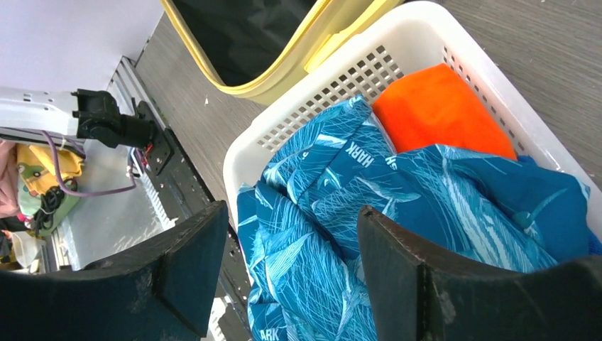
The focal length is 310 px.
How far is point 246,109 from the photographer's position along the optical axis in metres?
0.50

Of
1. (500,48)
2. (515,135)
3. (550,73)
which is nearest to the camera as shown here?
(515,135)

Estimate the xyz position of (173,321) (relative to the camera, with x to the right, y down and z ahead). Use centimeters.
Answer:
(-3.5, 4.2, 8.6)

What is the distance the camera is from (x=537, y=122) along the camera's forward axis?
185 millimetres

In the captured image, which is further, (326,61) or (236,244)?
(236,244)

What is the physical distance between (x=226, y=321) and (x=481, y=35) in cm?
48.6

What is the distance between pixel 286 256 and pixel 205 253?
4.55 inches

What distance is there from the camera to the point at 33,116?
492 millimetres

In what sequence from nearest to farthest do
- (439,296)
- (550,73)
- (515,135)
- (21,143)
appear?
1. (439,296)
2. (515,135)
3. (550,73)
4. (21,143)

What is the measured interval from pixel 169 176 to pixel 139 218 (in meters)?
0.13

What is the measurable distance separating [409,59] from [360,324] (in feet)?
0.74

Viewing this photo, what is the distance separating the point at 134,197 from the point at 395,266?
69.2 cm

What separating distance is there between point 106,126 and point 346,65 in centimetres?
47.8

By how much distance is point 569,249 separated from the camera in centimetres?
13.7

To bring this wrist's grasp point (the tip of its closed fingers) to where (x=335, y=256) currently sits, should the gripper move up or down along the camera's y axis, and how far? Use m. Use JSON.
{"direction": "down", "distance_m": 0.036}

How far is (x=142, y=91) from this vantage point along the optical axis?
0.72m

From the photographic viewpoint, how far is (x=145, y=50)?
749mm

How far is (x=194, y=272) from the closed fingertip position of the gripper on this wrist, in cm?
5.9

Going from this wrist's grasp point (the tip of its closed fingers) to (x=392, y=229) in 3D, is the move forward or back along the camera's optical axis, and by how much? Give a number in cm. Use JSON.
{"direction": "back", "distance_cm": 4.1}

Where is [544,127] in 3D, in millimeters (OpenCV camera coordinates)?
(149, -28, 183)

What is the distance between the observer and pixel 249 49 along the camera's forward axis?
1.549 ft

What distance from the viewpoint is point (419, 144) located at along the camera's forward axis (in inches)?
8.69

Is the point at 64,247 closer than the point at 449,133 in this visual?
No

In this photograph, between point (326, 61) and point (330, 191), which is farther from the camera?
point (326, 61)

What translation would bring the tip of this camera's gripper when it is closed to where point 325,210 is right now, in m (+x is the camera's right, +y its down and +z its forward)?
(0.022, 0.006, 0.055)

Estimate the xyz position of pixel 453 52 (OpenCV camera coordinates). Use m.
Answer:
(0.117, -0.091, 0.228)

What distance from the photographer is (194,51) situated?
0.40 meters
